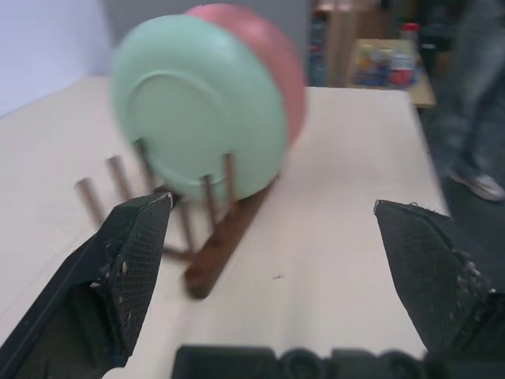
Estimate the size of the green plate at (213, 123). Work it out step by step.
Actual span ≈ 18.3 cm
Edge pixels: (135, 29), (265, 185)
Span in the image = √((265 - 135)² + (185 - 29)²) = 203 px
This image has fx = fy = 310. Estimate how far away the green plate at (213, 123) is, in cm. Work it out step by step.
Depth = focal length · actual span / span in the image = 310 · 18.3 / 203 = 27.9 cm
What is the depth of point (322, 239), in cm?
31.3
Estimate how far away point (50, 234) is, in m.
0.342
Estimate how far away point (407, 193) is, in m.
0.360
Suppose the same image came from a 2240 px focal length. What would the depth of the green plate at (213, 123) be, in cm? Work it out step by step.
Depth = focal length · actual span / span in the image = 2240 · 18.3 / 203 = 201.9 cm
